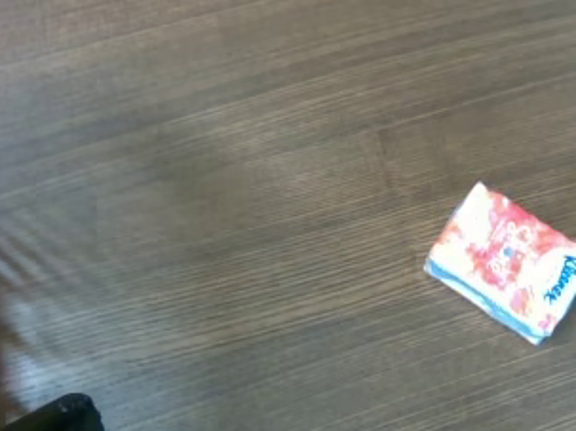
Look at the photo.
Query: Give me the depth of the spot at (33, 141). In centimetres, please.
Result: 38.3
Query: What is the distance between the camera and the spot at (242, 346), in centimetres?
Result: 32.8
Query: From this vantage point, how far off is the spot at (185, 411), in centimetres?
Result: 32.1
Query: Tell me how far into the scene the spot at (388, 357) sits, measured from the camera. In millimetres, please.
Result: 317
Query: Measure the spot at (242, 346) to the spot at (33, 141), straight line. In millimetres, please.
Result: 172
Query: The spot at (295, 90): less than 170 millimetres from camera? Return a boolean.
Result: False
